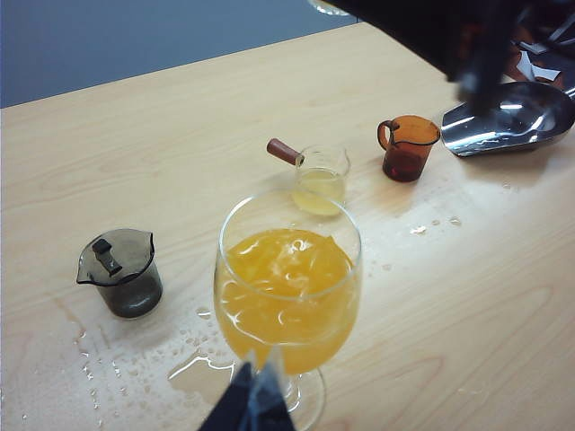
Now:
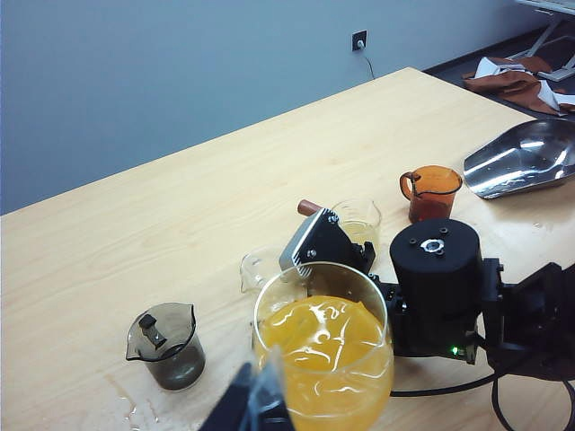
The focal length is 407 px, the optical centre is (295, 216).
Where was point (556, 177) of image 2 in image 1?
[529, 141]
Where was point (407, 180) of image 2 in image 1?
[385, 128]
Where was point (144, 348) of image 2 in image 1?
[96, 273]
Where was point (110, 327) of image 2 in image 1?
[61, 250]
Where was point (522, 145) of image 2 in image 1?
[501, 106]
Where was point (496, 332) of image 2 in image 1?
moved
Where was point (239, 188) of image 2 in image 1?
[209, 120]
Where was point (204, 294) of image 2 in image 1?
[165, 226]
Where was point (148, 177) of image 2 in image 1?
[110, 98]
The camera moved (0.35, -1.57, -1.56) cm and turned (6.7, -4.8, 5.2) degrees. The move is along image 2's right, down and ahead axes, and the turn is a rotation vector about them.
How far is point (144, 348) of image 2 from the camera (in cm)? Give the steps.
Match in image 1: (96, 273)
Lens distortion: small
With the camera's turn undone = (96, 273) rotated by (-6.7, 4.8, -5.2) degrees = (140, 336)
Disparity in y = 336 - 348 = -12 px
Pixels from centre = 336 - 216 = 120 px
Depth = (focal length · move down - pixels from centre · move ahead) / disparity = (407 · (-1.57) - 120 · (-1.56)) / (-12) = (-638.99 - (-187.2)) / (-12) = -451.79 / (-12) = 37.6 cm
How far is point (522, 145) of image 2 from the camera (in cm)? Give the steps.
Match in image 1: (501, 106)
Lens distortion: small
With the camera's turn undone = (501, 106) rotated by (-6.7, 4.8, -5.2) degrees = (530, 132)
Disparity in y = 132 - 145 = -13 px
Pixels from centre = 132 - 216 = -84 px
Depth = (focal length · move down - pixels from centre · move ahead) / disparity = (407 · (-1.57) - (-84) · (-1.56)) / (-13) = (-638.99 - 131.04) / (-13) = -770.03 / (-13) = 59.2 cm
